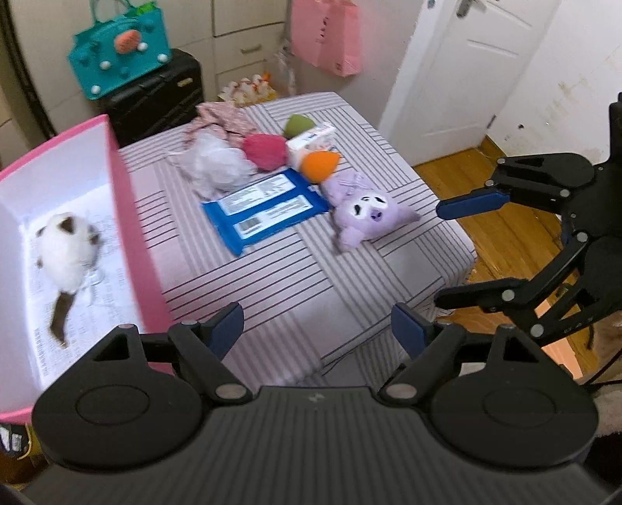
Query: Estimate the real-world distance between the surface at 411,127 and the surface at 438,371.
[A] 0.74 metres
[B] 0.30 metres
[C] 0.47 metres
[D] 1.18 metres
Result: D
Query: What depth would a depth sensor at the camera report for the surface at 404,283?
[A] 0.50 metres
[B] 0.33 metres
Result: B
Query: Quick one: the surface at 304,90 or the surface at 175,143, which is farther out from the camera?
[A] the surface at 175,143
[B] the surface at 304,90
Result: B
